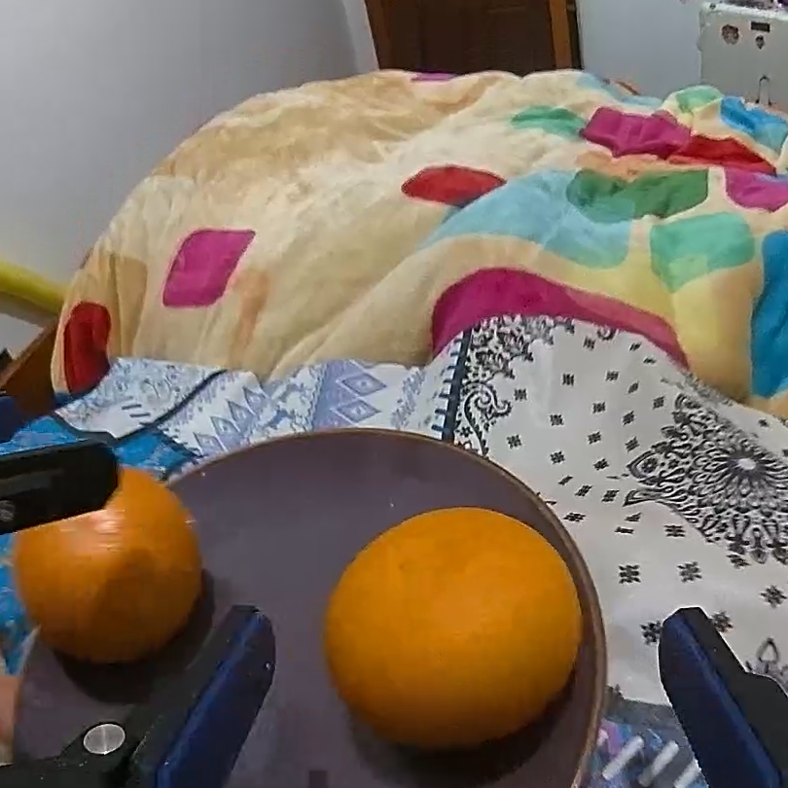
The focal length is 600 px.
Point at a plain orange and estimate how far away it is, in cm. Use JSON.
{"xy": [452, 639], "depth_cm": 12.4}
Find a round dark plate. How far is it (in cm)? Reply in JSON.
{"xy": [326, 503], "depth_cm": 21.9}
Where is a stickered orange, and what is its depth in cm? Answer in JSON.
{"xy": [107, 576], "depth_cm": 15.4}
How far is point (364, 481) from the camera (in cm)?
22.0
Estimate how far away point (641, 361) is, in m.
0.29
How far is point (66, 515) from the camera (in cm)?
12.7
